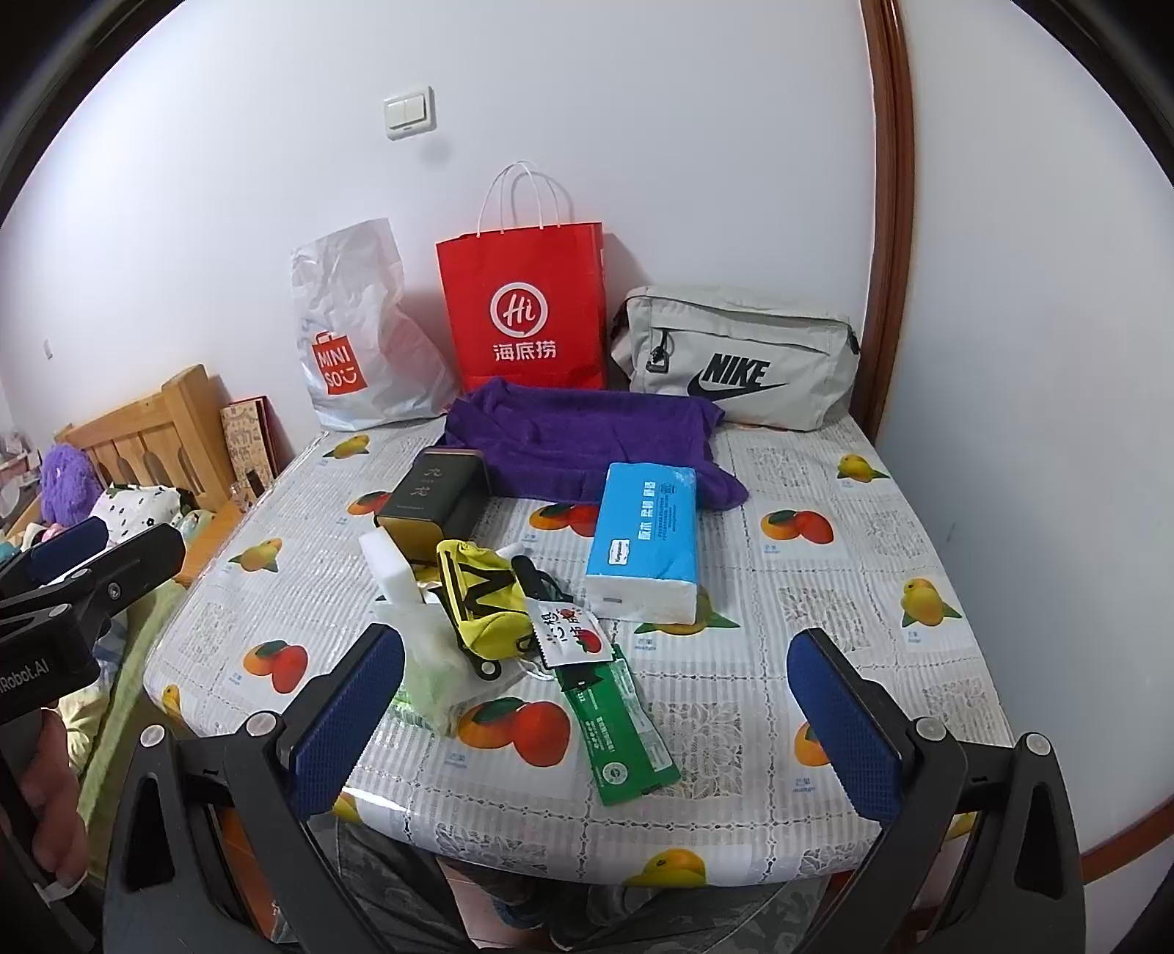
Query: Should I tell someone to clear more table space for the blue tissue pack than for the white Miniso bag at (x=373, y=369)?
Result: no
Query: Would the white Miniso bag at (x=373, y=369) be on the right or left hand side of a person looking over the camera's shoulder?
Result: left
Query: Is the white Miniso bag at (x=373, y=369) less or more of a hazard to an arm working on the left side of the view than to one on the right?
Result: more
